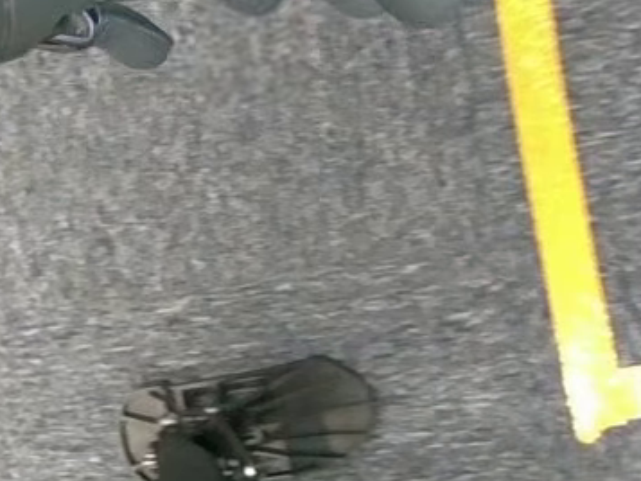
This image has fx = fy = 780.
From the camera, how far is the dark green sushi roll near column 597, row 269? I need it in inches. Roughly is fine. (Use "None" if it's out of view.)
None
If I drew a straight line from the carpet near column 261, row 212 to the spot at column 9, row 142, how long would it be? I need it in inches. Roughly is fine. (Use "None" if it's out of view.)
7 in.
